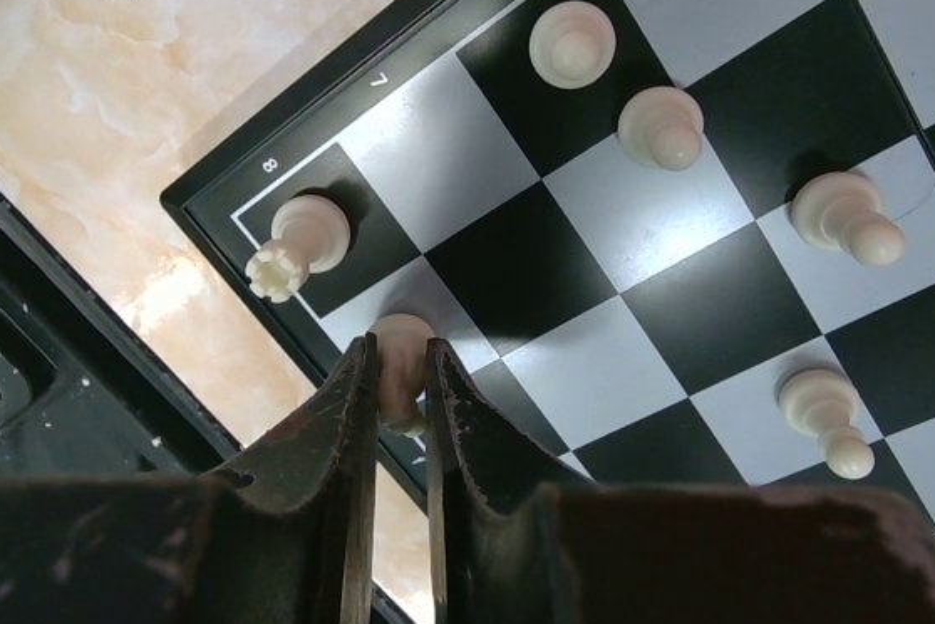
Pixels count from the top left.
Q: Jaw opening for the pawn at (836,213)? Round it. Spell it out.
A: Two centimetres.
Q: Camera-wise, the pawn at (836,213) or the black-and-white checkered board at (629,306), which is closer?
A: The pawn.
